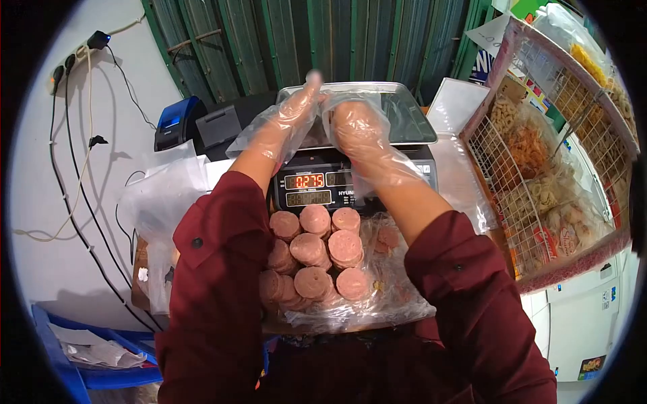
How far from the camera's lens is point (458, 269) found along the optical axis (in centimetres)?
15.9

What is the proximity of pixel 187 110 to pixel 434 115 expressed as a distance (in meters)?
0.681

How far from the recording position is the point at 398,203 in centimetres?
24.9

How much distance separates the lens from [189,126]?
372 millimetres

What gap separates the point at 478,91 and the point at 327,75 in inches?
23.13

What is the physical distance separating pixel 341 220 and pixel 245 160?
0.167 m

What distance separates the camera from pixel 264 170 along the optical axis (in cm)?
25.1

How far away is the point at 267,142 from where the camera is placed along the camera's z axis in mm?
257

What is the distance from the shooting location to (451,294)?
18.2cm

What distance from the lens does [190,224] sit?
180 mm

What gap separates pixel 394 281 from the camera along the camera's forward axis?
1.135ft

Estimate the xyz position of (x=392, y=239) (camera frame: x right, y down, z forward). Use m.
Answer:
(0.123, 0.064, 0.378)

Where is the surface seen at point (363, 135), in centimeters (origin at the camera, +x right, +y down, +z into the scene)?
(4.9, -9.8, 27.7)

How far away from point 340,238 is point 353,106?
19.1 centimetres

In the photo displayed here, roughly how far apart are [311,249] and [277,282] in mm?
64

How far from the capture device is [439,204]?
22.9 centimetres

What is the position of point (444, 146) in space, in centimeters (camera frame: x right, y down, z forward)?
(32.6, -16.4, 49.8)
